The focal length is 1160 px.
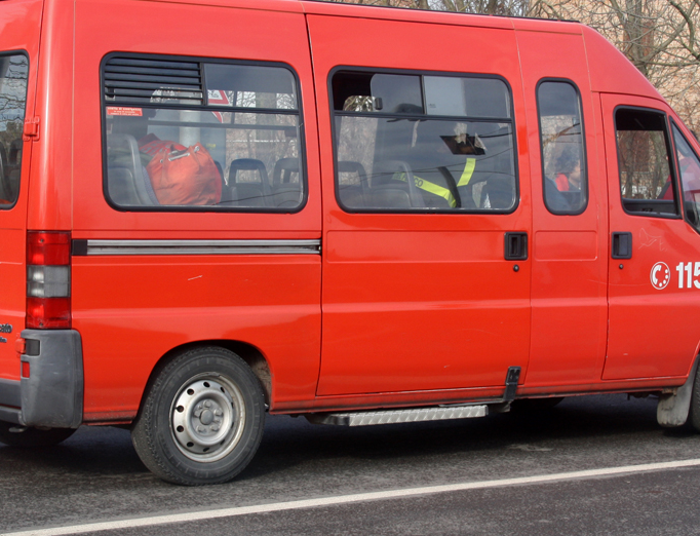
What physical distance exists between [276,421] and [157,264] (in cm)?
285

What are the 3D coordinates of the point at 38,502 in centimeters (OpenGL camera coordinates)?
(-162, -122, -601)

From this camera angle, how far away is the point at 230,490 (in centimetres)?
641

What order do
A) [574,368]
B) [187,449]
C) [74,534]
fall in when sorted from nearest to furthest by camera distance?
[74,534], [187,449], [574,368]

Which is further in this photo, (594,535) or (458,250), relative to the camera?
(458,250)

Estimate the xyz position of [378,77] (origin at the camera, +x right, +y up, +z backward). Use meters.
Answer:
(0.17, 1.13, -6.92)

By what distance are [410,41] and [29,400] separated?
307 cm

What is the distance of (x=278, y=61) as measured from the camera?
6588 millimetres

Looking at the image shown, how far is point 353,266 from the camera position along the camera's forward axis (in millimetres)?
6783

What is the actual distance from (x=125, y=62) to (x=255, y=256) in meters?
1.26

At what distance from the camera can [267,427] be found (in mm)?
8415

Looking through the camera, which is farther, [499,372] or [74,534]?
[499,372]

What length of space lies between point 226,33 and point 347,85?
810mm

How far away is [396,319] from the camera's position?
6.92 meters

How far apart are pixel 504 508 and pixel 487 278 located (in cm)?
162

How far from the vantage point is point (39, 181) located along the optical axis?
591 cm

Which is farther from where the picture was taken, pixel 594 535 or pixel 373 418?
pixel 373 418

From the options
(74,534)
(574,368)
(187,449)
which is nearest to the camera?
(74,534)

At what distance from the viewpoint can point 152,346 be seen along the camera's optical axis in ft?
20.3

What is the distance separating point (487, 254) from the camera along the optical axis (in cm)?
719

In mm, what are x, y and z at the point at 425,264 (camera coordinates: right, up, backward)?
(452, 22, -6991)

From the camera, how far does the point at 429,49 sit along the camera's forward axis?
7082 millimetres

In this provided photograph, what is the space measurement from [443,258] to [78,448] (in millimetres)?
2659
